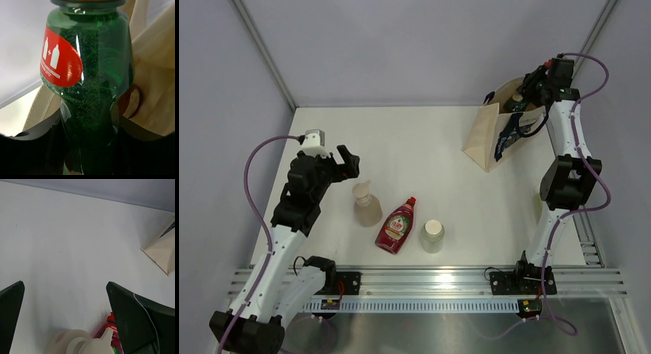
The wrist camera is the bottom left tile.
Fingertips to the pump bottle located at <86, 343>, what's the distance, in inches?
3.2 in
